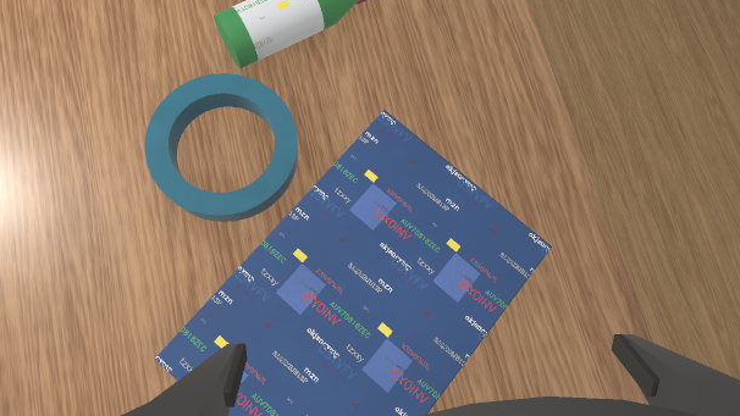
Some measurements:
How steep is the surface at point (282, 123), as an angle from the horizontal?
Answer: 0 deg
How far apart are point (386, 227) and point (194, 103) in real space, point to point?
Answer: 0.17 m
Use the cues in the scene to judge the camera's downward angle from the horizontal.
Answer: 76 deg
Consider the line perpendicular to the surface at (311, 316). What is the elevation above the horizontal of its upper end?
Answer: 90 deg
